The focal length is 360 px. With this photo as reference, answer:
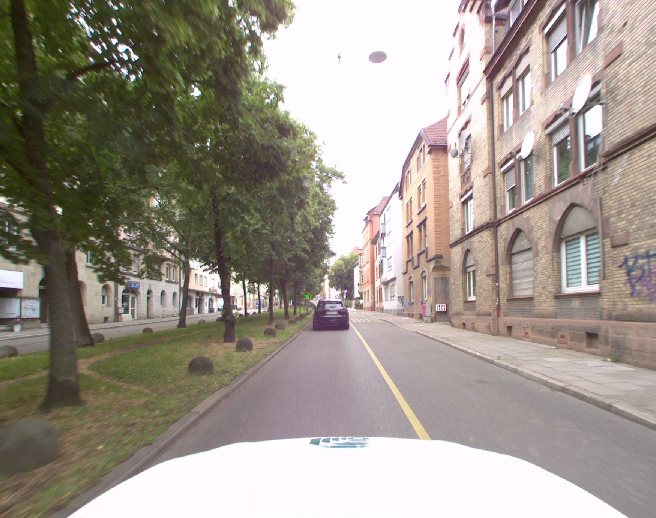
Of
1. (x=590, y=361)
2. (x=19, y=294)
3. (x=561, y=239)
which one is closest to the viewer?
(x=590, y=361)

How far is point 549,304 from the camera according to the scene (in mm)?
11229

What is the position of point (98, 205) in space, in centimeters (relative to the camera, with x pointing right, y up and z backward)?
(-433, 97, -712)

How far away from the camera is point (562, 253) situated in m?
11.0

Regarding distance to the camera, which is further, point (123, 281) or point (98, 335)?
point (98, 335)

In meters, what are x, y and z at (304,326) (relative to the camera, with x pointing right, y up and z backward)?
(-1.36, -3.91, -20.86)

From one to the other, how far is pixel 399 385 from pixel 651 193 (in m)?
6.46

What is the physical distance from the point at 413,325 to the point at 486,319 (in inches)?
281

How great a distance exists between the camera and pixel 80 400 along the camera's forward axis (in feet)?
15.8

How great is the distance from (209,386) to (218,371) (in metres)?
1.10

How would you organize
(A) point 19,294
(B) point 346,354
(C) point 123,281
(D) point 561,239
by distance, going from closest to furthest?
(C) point 123,281
(B) point 346,354
(D) point 561,239
(A) point 19,294

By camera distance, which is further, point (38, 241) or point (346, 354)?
point (346, 354)

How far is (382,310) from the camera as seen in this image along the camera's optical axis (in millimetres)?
44628

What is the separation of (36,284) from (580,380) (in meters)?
28.0

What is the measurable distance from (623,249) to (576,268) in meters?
2.69

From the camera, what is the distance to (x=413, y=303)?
96.7 feet

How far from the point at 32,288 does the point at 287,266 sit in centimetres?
1570

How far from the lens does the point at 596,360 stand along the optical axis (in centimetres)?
814

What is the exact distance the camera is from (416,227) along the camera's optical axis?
93.4 feet

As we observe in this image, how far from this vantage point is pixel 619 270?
8148 mm

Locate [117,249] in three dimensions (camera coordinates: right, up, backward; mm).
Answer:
(-3882, 155, -6876)

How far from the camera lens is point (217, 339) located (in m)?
13.3
